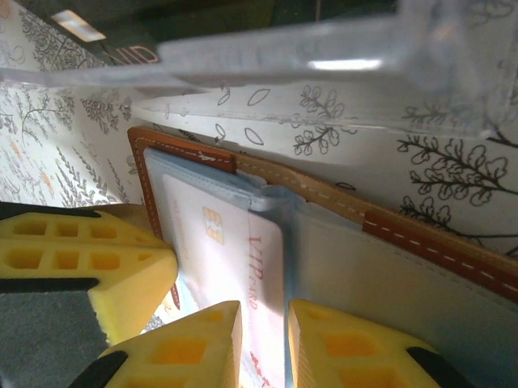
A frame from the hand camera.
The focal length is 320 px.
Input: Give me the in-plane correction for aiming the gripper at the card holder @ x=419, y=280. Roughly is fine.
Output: 3 cm right, then 3 cm up
